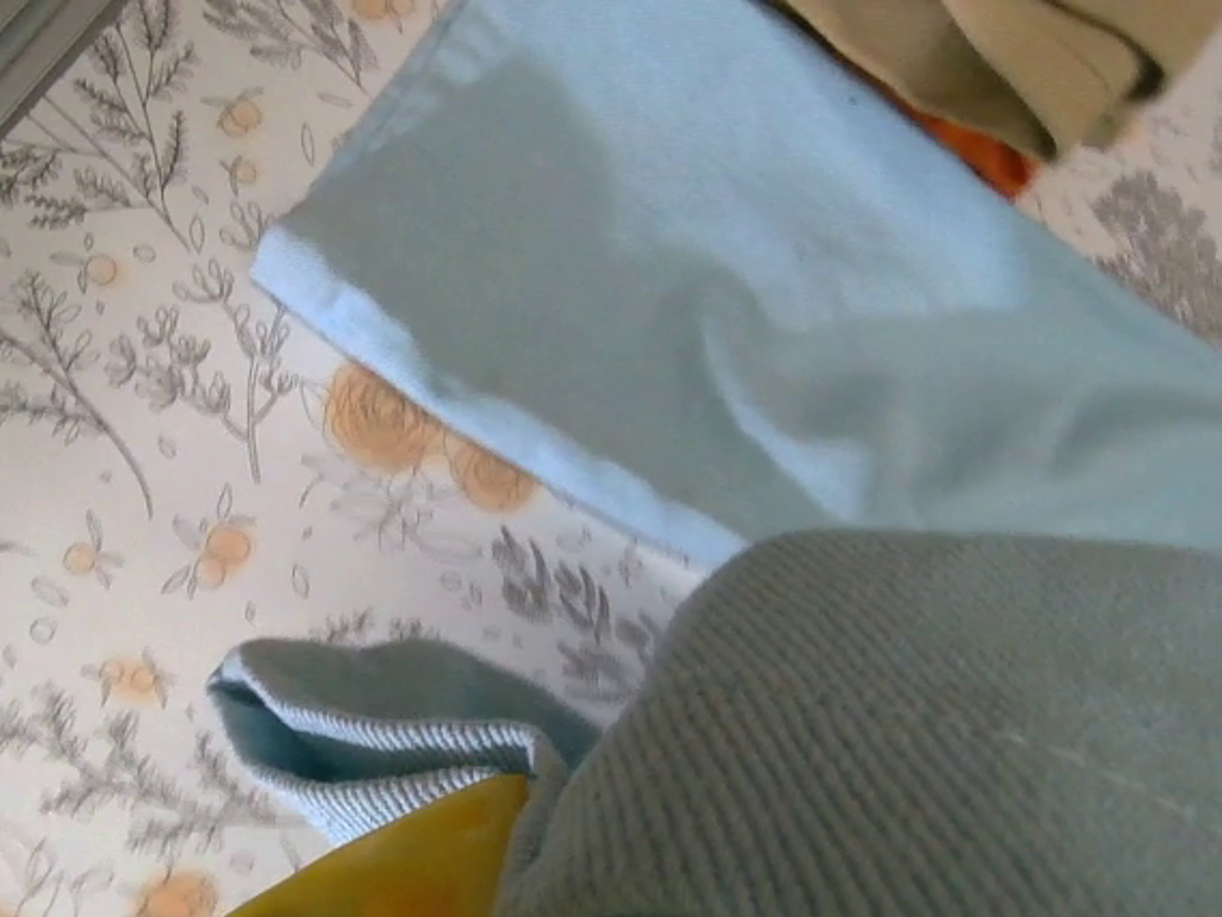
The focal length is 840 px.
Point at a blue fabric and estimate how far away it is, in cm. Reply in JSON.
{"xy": [631, 235], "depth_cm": 29.9}
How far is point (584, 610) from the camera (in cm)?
28.2
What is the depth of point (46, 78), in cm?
26.0
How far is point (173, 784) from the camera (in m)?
0.248
